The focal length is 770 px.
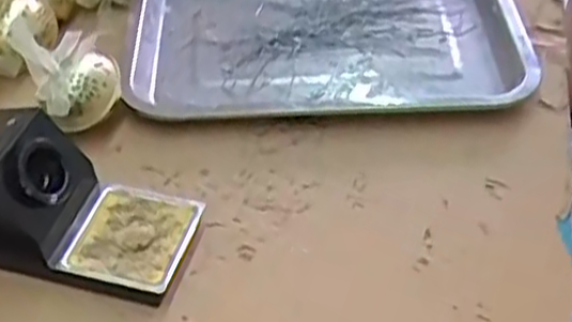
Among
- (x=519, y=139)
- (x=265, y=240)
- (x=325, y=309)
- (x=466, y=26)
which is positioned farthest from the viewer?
(x=466, y=26)

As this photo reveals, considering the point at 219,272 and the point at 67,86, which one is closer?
the point at 219,272

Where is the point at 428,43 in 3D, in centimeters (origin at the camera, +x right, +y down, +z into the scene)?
(11.2, -9.3, 60.8)

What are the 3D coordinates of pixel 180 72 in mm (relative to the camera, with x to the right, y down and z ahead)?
(-81, -68, 594)

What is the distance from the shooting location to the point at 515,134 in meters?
0.536

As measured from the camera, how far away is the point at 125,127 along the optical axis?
1.793 feet

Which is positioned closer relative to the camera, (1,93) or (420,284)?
(420,284)

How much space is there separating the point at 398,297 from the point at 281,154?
0.436ft

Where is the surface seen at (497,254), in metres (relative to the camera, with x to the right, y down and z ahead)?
(0.129, 0.057, 0.469)

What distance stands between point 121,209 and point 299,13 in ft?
0.804

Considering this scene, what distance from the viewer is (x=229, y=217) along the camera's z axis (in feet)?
1.629

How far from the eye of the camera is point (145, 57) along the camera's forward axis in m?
0.600

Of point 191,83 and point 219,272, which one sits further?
point 191,83

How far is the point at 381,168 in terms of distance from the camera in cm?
50.3

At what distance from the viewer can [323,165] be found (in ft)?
1.694

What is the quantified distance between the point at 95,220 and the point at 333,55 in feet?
0.765

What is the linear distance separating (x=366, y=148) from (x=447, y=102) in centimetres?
8.7

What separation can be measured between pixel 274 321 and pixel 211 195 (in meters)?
0.109

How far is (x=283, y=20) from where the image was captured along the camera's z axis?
0.619 metres

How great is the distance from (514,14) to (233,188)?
25.2 cm

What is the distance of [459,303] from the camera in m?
0.447

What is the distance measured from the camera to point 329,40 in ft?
2.017

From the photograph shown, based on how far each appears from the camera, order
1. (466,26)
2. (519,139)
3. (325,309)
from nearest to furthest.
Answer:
(325,309) → (519,139) → (466,26)
